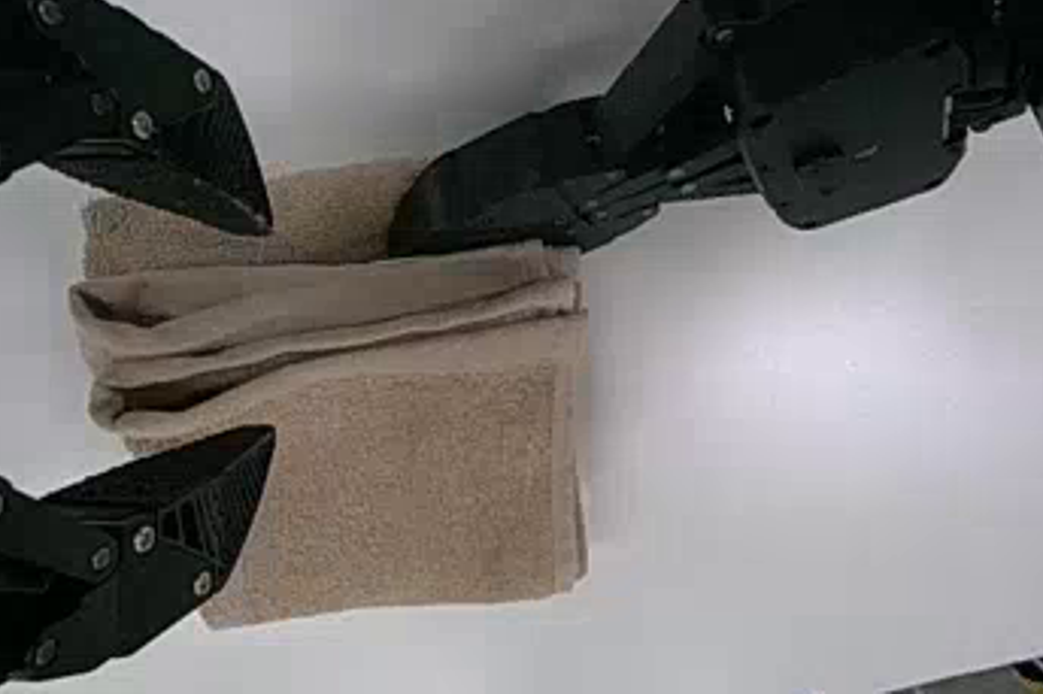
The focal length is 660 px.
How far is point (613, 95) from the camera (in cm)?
18.4
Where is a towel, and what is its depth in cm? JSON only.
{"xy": [404, 359], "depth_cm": 23.8}
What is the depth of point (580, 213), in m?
0.210
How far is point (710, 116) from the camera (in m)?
0.181
